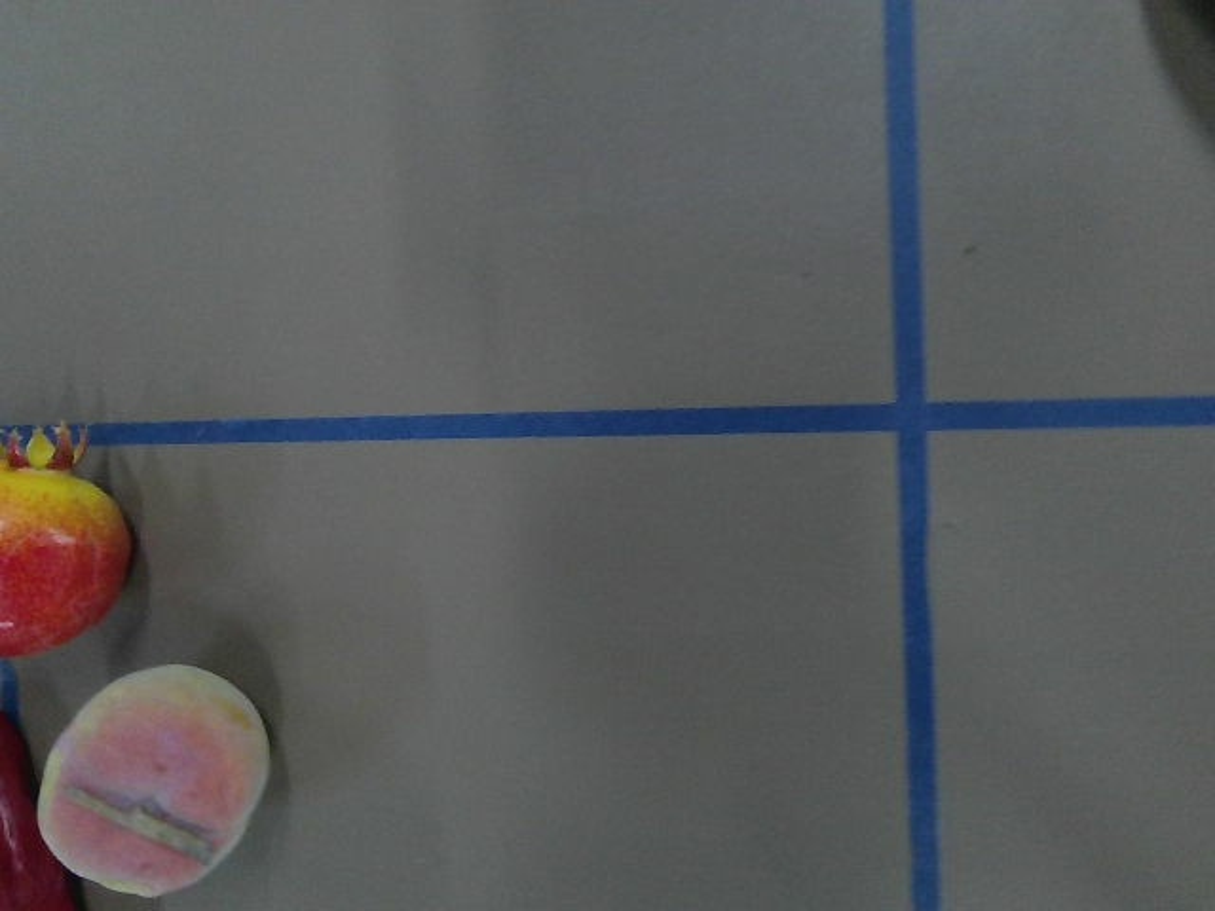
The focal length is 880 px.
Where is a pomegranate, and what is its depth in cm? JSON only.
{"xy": [59, 562], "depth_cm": 35.2}
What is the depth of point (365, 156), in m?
0.355
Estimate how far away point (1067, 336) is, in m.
0.298
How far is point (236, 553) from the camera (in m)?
0.379
